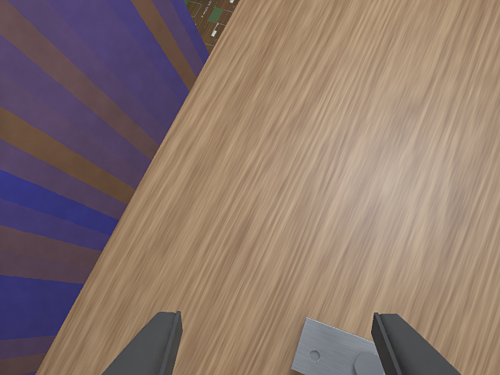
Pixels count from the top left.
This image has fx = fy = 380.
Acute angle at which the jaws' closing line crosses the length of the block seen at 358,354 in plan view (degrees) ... 19
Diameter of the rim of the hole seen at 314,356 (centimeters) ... 1.1
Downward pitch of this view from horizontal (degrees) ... 69
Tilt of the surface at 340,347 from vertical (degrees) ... 90
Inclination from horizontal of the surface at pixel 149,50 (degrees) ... 90
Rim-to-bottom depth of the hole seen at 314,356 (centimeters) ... 0.5
